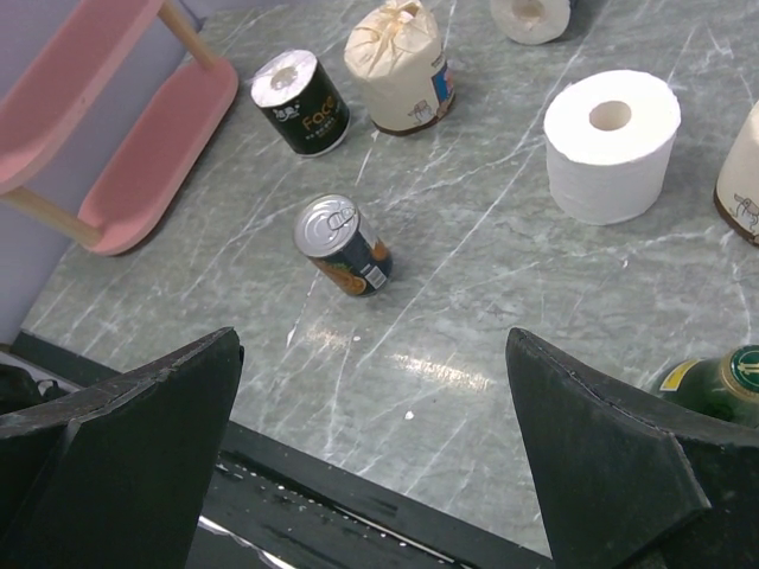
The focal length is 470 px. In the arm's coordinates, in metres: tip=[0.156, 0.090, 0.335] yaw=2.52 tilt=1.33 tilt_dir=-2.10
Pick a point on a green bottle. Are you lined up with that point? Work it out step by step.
Green bottle: at (718, 388)
Going straight down, the gripper lands at: (511, 445)
Error right in the image: about 0.136 m
Error up in the image: about 0.010 m
Image right, in the arm's axes = (cos(yaw), sin(yaw)) = (cos(2.52), sin(2.52)) = (-0.813, 0.582)
Image up, in the arm's axes = (-sin(yaw), cos(yaw)) = (-0.582, -0.813)
Move = error right * image right + error up * image up = 0.136 * (-0.813, 0.582) + 0.010 * (-0.582, -0.813) = (-0.116, 0.071) m
New position = tip + move = (0.156, 0.090) + (-0.116, 0.071) = (0.040, 0.161) m
Distance to move = sqrt((-0.116)^2 + 0.071^2) = 0.136 m
Lined up (within 0.02 m)? 0.136 >= 0.02, so no
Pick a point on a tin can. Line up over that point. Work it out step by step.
Tin can: at (336, 236)
Going straight down, the gripper lands at: (511, 445)
Error right in the image: about -0.136 m
Error up in the image: about 0.192 m
Image right, in the arm's axes = (cos(yaw), sin(yaw)) = (cos(2.52), sin(2.52)) = (-0.813, 0.582)
Image up, in the arm's axes = (-sin(yaw), cos(yaw)) = (-0.582, -0.813)
Move = error right * image right + error up * image up = -0.136 * (-0.813, 0.582) + 0.192 * (-0.582, -0.813) = (-0.001, -0.235) m
New position = tip + move = (0.156, 0.090) + (-0.001, -0.235) = (0.155, -0.145) m
Distance to move = sqrt((-0.001)^2 + (-0.235)^2) = 0.235 m
Lined up already (within 0.02 m)? 0.235 >= 0.02, so no
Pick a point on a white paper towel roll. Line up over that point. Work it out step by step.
White paper towel roll: at (610, 127)
Going straight down, the gripper lands at: (511, 445)
Error right in the image: about 0.132 m
Error up in the image: about 0.274 m
Image right, in the arm's axes = (cos(yaw), sin(yaw)) = (cos(2.52), sin(2.52)) = (-0.813, 0.582)
Image up, in the arm's axes = (-sin(yaw), cos(yaw)) = (-0.582, -0.813)
Move = error right * image right + error up * image up = 0.132 * (-0.813, 0.582) + 0.274 * (-0.582, -0.813) = (-0.267, -0.146) m
New position = tip + move = (0.156, 0.090) + (-0.267, -0.146) = (-0.111, -0.056) m
Distance to move = sqrt((-0.267)^2 + (-0.146)^2) = 0.304 m
Lined up already (within 0.02 m)? 0.304 >= 0.02, so no
